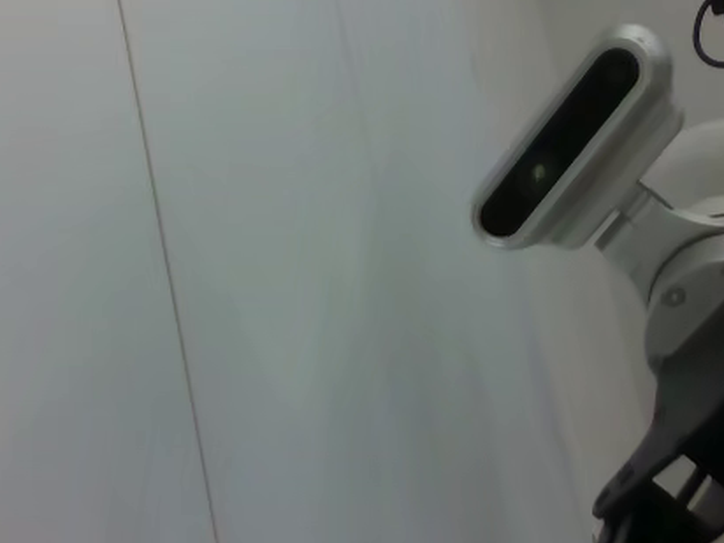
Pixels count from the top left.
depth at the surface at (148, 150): 29.2 inches.
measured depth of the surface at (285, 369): 32.3 inches.
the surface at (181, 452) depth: 26.8 inches.
